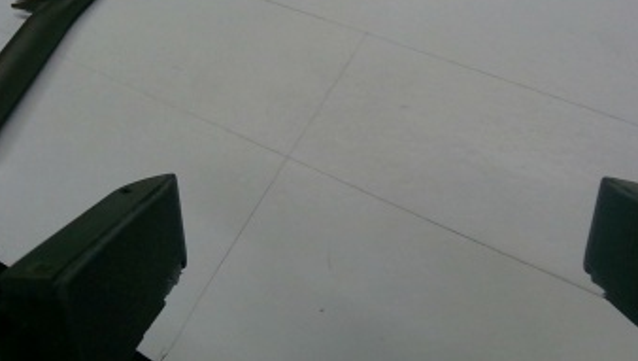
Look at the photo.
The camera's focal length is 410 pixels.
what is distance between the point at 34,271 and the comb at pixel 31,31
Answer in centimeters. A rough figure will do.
25 cm

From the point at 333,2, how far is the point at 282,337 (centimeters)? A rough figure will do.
Around 20 cm, point to point.

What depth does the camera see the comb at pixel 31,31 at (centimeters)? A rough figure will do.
Its depth is about 25 cm.

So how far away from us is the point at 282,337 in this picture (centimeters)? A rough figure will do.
18 cm, roughly.

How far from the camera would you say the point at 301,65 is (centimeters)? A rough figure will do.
About 24 cm.

